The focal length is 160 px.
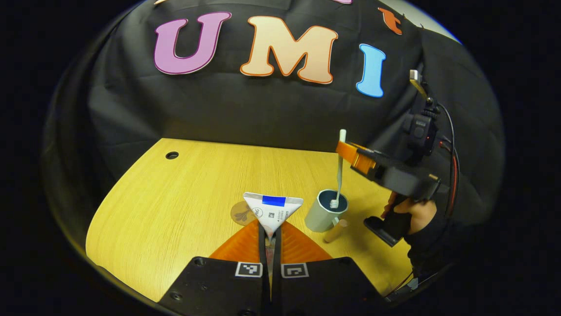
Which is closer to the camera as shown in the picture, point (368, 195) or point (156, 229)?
point (156, 229)

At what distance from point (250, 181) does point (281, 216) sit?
1.203ft

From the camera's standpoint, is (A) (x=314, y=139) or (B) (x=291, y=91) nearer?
(B) (x=291, y=91)

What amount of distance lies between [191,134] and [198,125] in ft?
0.215

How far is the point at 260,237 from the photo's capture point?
0.103 meters

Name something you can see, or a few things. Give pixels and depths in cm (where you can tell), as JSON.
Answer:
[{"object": "light wooden table", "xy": [175, 206], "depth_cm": 32.1}, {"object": "white toothbrush", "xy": [339, 170]}, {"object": "blue band", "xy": [274, 201]}]

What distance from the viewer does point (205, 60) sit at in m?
0.404

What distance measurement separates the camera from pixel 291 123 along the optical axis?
63.4 cm

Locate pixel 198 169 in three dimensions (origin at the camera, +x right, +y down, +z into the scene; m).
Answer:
(-0.274, 0.046, 0.473)

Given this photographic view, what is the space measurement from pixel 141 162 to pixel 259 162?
1.547 ft

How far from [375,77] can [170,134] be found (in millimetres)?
973

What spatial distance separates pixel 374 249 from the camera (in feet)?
0.999

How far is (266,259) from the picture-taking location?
7.8 cm

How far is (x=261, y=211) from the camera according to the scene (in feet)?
0.413

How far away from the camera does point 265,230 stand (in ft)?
0.380

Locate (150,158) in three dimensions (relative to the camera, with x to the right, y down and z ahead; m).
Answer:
(-0.499, 0.005, 0.449)

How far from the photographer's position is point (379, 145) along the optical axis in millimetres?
751

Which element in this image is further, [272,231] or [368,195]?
[368,195]
